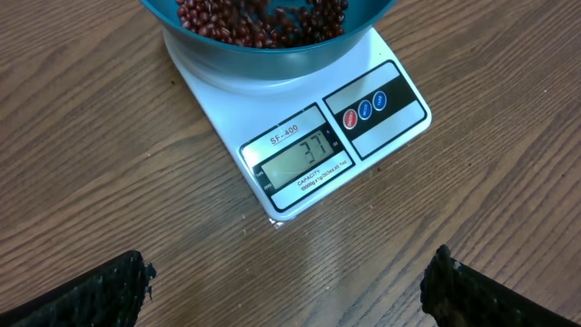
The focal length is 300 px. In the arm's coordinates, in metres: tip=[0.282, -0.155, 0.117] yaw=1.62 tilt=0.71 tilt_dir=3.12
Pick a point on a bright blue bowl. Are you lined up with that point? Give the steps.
Bright blue bowl: pixel (265, 64)
Spot straight below the gripper: (280, 253)
Gap right in the image ≈ -0.011 m
Gap up in the image ≈ 0.099 m
Image right, in the arm's axes = (cos(yaw), sin(yaw)) = (cos(1.62), sin(1.62)) = (-0.049, 0.999)
Image up, in the arm's axes = (-sin(yaw), cos(yaw)) = (-0.999, -0.049)
Move = gap right × image right + gap up × image up = -0.011 × (-0.049, 0.999) + 0.099 × (-0.999, -0.049) = (-0.098, -0.016) m
Goal = tip + move = (0.282, -0.155) + (-0.098, -0.016) = (0.184, -0.171) m
Distance to move = √((-0.098)² + (-0.016)²) = 0.099 m
Lined up (within 0.02 m)? 0.099 ≥ 0.02, so no
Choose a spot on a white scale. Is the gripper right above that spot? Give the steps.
White scale: pixel (310, 127)
Spot straight below the gripper: (280, 253)
Gap right in the image ≈ 0.020 m
Gap up in the image ≈ 0.090 m
Image right, in the arm's axes = (cos(yaw), sin(yaw)) = (cos(1.62), sin(1.62)) = (-0.049, 0.999)
Image up, in the arm's axes = (-sin(yaw), cos(yaw)) = (-0.999, -0.049)
Move = gap right × image right + gap up × image up = 0.020 × (-0.049, 0.999) + 0.090 × (-0.999, -0.049) = (-0.091, 0.016) m
Goal = tip + move = (0.282, -0.155) + (-0.091, 0.016) = (0.191, -0.139) m
Distance to move = √((-0.091)² + 0.016²) = 0.092 m
Lined up (within 0.02 m)? 0.092 ≥ 0.02, so no
